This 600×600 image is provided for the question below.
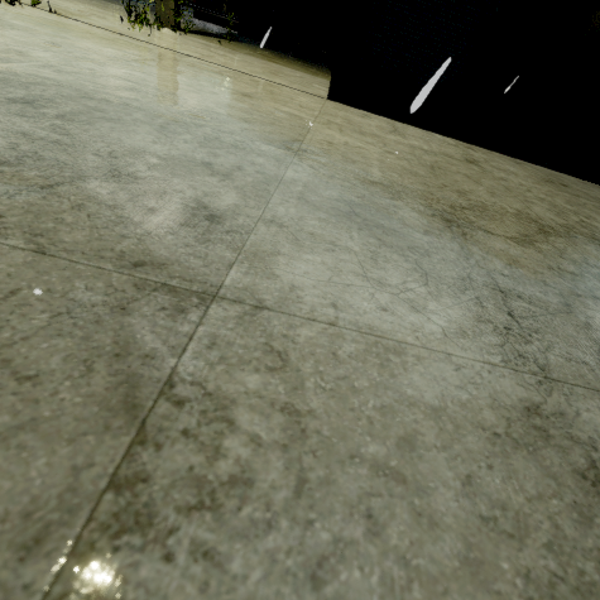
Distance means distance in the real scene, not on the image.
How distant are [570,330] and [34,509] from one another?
3.62 feet

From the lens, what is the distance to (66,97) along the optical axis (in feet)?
5.40

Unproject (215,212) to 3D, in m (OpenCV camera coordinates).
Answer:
(-0.21, -0.22, 1.07)

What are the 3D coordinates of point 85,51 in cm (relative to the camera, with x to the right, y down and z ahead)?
(-127, -149, 266)

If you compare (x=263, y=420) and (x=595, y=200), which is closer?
(x=263, y=420)

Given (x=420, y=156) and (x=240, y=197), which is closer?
(x=240, y=197)

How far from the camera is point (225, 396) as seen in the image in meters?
0.55

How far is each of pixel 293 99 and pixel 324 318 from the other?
9.99 feet

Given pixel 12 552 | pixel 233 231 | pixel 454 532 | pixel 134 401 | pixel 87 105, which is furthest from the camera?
pixel 87 105

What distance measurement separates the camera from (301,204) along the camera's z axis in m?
1.28

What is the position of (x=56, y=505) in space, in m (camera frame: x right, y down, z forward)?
(-0.23, 0.20, 0.39)

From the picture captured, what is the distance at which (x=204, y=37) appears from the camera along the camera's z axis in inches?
260

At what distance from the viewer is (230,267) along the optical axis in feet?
2.79

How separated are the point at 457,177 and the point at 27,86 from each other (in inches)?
80.4

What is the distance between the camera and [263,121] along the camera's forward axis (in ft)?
7.32

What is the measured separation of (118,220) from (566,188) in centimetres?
344

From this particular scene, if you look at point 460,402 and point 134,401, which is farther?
point 460,402

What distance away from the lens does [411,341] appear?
763mm

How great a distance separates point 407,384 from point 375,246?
558mm

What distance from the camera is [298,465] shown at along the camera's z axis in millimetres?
480

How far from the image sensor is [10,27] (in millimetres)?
2688

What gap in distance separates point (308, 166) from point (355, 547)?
1517 millimetres

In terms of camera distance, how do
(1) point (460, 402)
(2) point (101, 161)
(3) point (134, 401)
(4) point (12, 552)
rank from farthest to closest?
(2) point (101, 161) > (1) point (460, 402) > (3) point (134, 401) > (4) point (12, 552)
